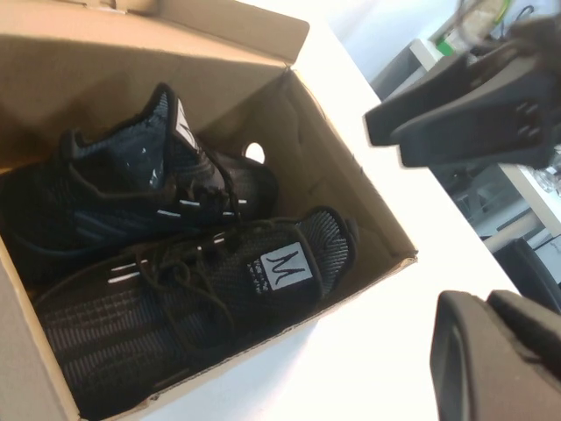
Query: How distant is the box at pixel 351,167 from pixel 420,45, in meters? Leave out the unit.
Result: 1.115
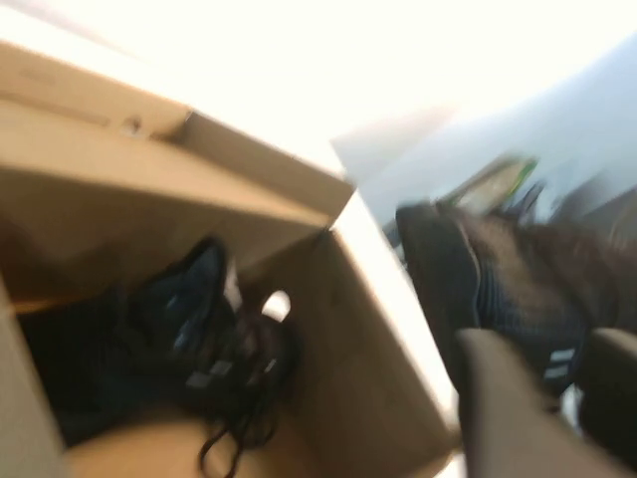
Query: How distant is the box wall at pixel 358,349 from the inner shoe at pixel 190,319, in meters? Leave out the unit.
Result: 0.172
